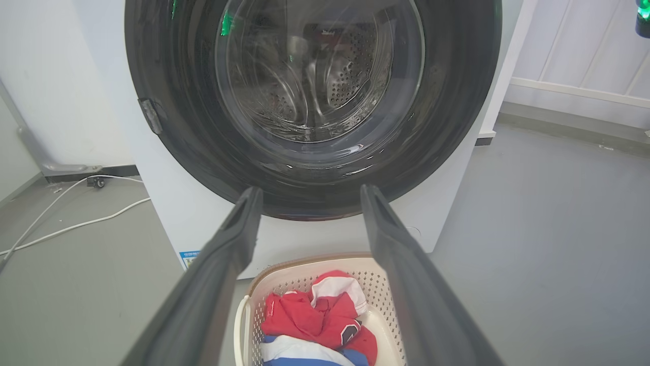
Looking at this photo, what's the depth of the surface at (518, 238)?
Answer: Approx. 29.3 inches
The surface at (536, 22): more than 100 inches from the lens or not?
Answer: No
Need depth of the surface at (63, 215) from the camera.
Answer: Approx. 33.0 inches
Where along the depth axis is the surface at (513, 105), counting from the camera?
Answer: Approx. 64.8 inches
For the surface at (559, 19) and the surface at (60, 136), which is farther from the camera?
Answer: The surface at (559, 19)
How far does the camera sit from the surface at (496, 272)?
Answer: Approx. 25.3 inches
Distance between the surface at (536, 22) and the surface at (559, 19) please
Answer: Approx. 4.6 inches
